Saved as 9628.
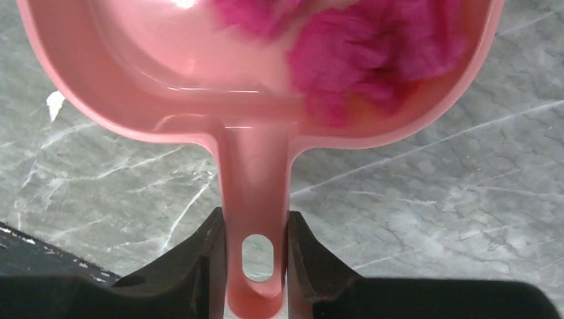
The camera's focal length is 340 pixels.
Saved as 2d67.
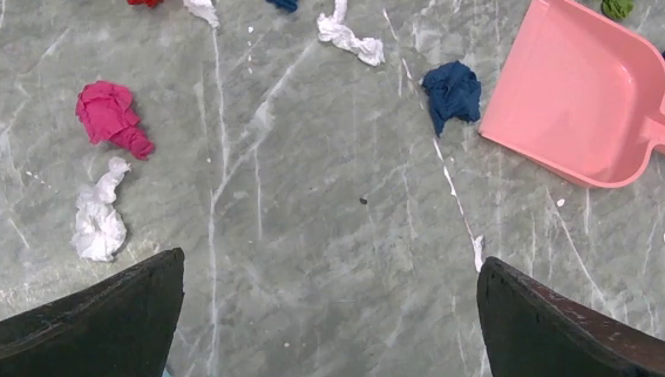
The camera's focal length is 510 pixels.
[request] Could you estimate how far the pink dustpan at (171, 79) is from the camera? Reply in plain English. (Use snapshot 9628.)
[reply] About 13.7 centimetres.
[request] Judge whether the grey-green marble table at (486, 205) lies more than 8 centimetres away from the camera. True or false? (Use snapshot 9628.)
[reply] true
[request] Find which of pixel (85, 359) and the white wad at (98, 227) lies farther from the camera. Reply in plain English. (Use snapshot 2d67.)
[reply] The white wad at (98, 227) is farther.
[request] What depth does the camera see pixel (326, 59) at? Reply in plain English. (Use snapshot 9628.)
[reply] Approximately 12.2 centimetres.
